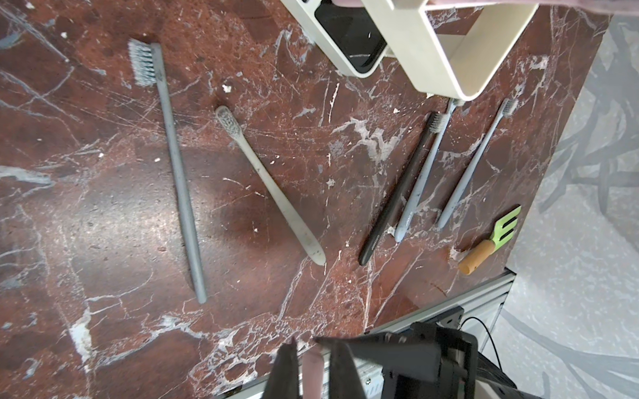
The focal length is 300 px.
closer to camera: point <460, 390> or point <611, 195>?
point <460, 390>
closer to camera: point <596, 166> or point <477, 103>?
point <477, 103>
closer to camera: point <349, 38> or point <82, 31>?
point <82, 31>
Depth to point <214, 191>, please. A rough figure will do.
23cm
